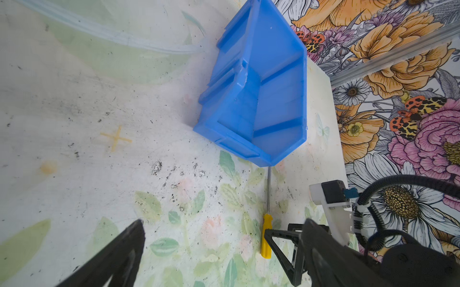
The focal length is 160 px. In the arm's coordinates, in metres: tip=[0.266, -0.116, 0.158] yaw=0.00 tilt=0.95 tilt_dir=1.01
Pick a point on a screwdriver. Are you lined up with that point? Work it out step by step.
Screwdriver: at (266, 250)
Going straight down, the gripper lands at: (153, 209)
Gap right in the picture ≈ 0.197 m
Gap up in the picture ≈ -0.075 m
Picture right, in the arm's axes = (cos(yaw), sin(yaw)) = (cos(0.00), sin(0.00)) = (1.000, 0.000)
Picture up, in the arm's axes = (-sin(yaw), cos(yaw)) = (0.000, 1.000)
Move = gap right × picture right + gap up × picture up = 0.197 × (1.000, 0.000) + (-0.075) × (0.000, 1.000) = (0.197, -0.075) m
New position = tip + move = (0.266, -0.116) + (0.197, -0.075) = (0.463, -0.191) m
Length of the move = √(0.197² + (-0.075)²) = 0.211 m
Lined up (within 0.02 m)? 0.211 ≥ 0.02, so no
